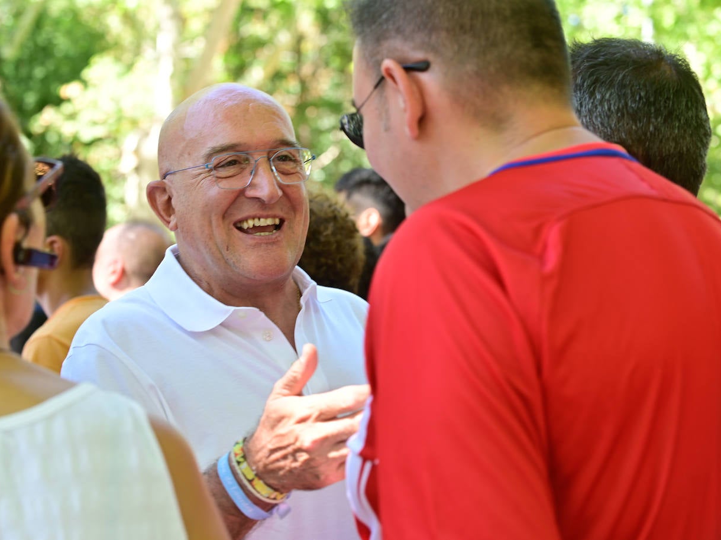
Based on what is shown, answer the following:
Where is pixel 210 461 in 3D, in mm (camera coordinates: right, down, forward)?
(-432, 553, 2738)

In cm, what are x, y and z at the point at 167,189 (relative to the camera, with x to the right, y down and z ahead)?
(-66, -27, 322)

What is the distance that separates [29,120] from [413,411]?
67.5ft

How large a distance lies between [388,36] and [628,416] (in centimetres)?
78

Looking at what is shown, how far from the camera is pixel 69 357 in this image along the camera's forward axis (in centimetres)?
280

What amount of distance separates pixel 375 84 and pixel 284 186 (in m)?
1.45

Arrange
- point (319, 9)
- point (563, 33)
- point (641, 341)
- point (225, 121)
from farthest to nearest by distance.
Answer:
1. point (319, 9)
2. point (225, 121)
3. point (563, 33)
4. point (641, 341)

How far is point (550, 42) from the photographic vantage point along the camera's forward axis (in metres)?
1.68

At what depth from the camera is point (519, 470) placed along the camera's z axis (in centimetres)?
144

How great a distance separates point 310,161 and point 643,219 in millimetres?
1919

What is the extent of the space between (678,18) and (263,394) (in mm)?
12629

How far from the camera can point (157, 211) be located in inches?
131

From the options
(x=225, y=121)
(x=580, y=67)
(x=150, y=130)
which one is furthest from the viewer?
(x=150, y=130)

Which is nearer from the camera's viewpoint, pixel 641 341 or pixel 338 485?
pixel 641 341

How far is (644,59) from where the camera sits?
249cm

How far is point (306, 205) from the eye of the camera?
3.25 meters

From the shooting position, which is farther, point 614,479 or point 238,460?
point 238,460

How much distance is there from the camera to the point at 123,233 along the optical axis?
19.0 feet

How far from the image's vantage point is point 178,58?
42.7ft

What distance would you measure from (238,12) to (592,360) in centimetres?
1900

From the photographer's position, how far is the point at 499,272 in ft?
4.88

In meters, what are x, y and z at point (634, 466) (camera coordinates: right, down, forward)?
(0.43, 0.31, 1.49)

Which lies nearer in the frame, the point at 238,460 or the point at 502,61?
the point at 502,61
